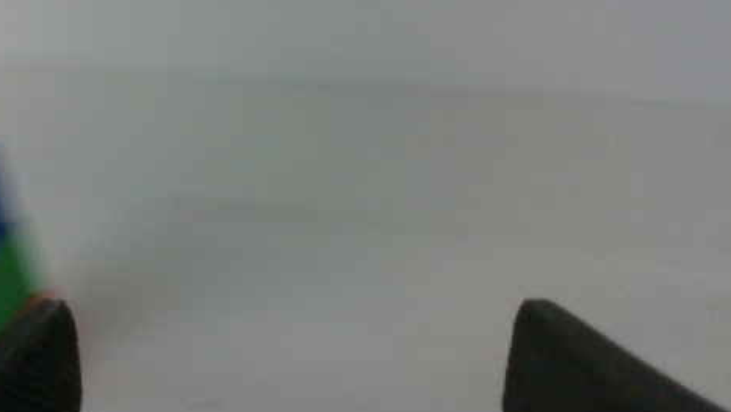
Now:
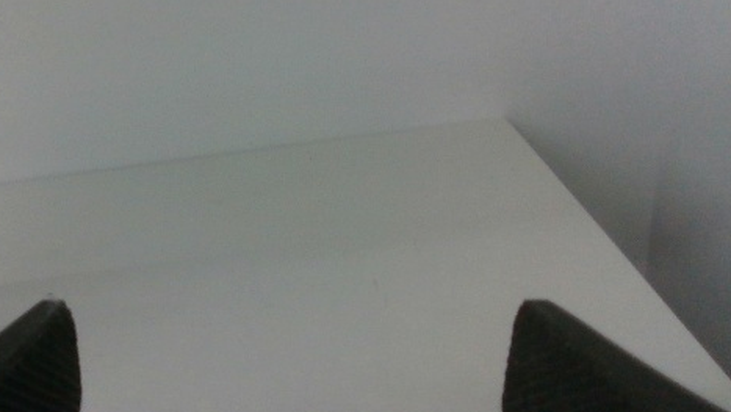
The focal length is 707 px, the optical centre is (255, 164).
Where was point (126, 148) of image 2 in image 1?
[354, 85]
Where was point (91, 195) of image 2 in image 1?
[317, 135]
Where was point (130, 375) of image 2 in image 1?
[355, 360]
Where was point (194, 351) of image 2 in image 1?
[422, 351]
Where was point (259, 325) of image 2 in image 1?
[494, 336]
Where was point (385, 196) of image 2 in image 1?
[651, 204]
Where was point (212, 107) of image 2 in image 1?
[457, 57]
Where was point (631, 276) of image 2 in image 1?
out of view
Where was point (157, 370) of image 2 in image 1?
[382, 363]
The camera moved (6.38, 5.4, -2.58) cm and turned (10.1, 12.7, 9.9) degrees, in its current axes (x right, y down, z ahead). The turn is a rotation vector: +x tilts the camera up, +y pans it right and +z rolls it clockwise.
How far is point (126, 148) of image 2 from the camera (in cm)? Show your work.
Same point in image 1: (354, 85)
Lens distortion: small
With the camera's turn undone = (354, 85) rotated by (-10.1, -12.7, -9.9) degrees = (193, 208)
Parallax in x = 193 − 126 = 67 px
Pixels from centre = 193 − 255 = -62 px
Depth = (focal length × move right − pixels from centre × move ahead) ÷ parallax = (707 × 6.38 − (-62) × (-2.58)) ÷ 67 = (4510.66 − 159.96) ÷ 67 = 4350.7 ÷ 67 = 64.9 cm
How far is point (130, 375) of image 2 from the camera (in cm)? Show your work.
Same point in image 1: (355, 360)
Lens distortion: small
With the camera's turn undone = (355, 360) rotated by (-10.1, -12.7, -9.9) degrees = (244, 491)
Parallax in y = 491 − 375 = 116 px
Pixels from centre = 491 − 164 = 327 px
Depth = (focal length × move down − pixels from centre × move ahead) ÷ parallax = (707 × 5.4 − 327 × (-2.58)) ÷ 116 = (3817.8 − (-843.66)) ÷ 116 = 4661.46 ÷ 116 = 40.2 cm
